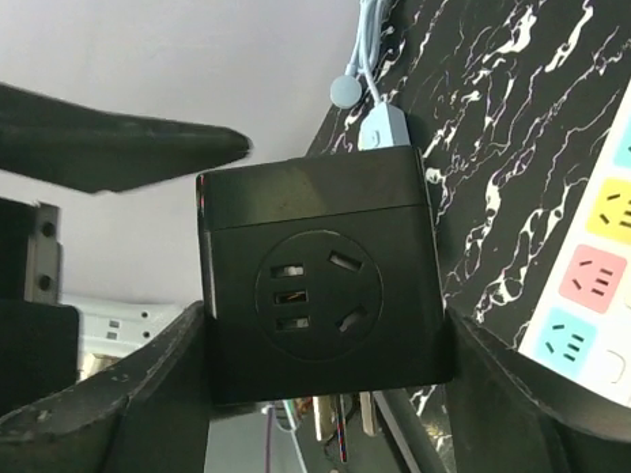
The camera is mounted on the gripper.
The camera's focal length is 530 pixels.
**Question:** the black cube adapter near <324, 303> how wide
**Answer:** Around 5.7 cm

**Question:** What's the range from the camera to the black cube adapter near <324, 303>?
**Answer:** Around 12.7 cm

